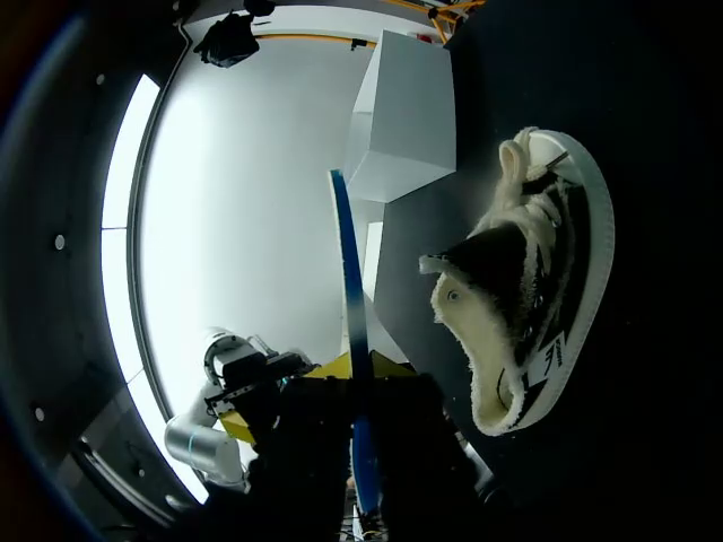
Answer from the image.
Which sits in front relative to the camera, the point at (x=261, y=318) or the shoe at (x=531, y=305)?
shoe at (x=531, y=305)
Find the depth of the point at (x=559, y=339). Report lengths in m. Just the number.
0.107
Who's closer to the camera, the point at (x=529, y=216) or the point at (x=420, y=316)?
point at (x=529, y=216)
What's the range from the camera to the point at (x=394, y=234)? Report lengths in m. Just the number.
0.612
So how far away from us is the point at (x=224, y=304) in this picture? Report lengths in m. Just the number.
1.469
